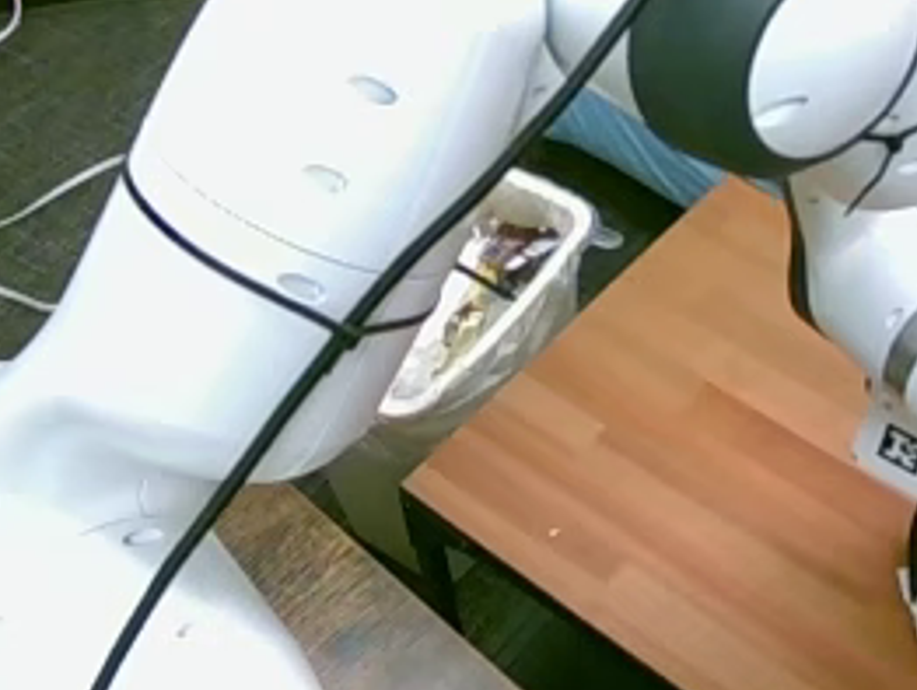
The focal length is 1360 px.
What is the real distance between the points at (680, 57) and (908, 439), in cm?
57.7
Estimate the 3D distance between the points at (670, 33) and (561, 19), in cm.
5.6
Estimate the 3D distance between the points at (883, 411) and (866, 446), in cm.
3.5
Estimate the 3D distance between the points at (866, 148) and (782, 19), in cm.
18.2
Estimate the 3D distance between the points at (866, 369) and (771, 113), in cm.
40.8
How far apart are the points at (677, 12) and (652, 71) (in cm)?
2.1
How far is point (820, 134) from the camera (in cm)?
42.0
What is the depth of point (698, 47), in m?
0.391
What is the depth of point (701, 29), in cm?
39.0
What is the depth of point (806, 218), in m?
0.755
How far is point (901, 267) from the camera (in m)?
0.768
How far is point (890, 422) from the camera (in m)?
0.912
